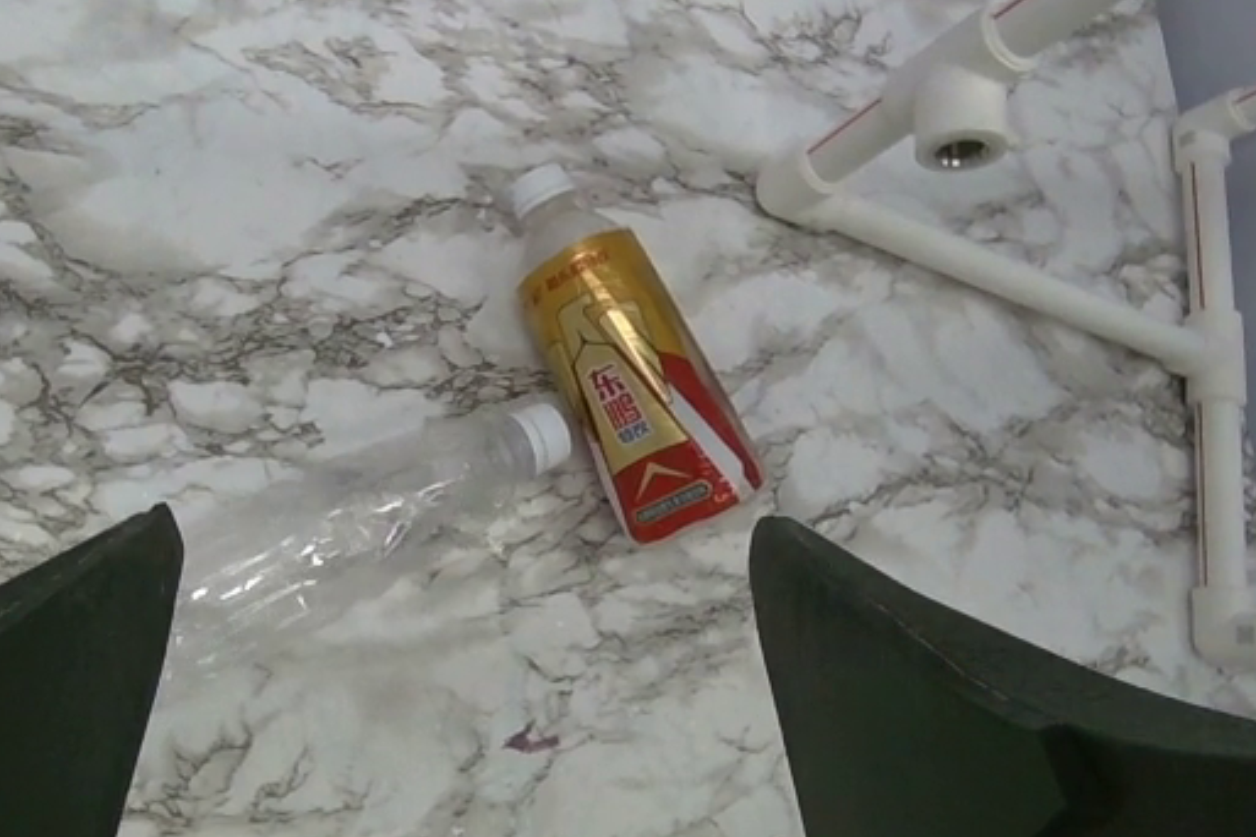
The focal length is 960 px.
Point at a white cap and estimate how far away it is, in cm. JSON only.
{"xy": [552, 182], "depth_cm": 45.9}
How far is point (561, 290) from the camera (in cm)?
43.6
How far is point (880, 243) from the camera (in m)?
0.573
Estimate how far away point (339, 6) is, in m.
0.482
